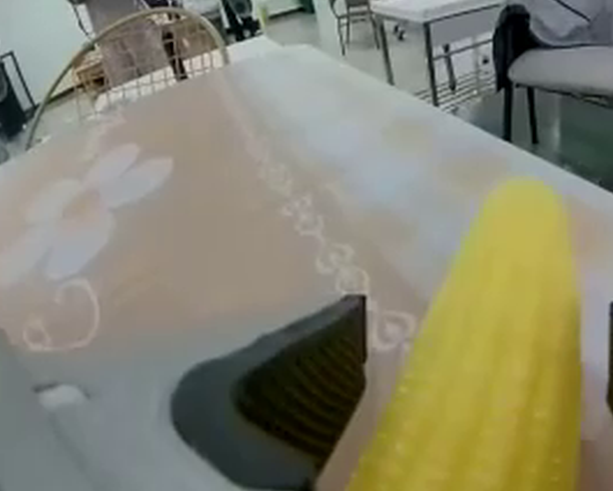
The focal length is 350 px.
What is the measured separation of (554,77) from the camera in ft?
2.00

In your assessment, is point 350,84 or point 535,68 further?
point 535,68

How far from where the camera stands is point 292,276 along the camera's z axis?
0.596 feet

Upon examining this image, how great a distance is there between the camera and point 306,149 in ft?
0.86

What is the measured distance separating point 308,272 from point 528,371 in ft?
0.38

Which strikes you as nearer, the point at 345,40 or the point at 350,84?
the point at 350,84

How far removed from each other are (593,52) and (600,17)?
0.17 metres

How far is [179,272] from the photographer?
8.39 inches

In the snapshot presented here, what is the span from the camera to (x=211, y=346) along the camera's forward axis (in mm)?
171

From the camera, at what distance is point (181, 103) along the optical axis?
0.43 meters

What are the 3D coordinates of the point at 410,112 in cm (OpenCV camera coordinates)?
(7.6, -10.3, 25.4)

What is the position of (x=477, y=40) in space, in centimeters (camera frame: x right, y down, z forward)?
(73.1, -94.0, 128.2)

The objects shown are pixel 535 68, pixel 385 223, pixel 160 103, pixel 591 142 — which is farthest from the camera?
pixel 591 142

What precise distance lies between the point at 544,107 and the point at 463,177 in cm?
152.1

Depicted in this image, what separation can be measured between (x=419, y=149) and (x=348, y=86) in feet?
0.49

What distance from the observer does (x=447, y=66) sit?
56.46 inches

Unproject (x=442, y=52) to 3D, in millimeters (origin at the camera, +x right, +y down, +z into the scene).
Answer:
(559, -862, 1322)

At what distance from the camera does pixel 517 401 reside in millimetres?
75

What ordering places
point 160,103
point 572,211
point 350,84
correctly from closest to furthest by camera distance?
point 572,211 → point 350,84 → point 160,103

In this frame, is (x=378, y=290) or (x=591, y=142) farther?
(x=591, y=142)

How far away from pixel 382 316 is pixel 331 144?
14.9 centimetres

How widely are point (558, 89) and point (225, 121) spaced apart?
0.74 m

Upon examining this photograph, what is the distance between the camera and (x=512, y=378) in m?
0.08
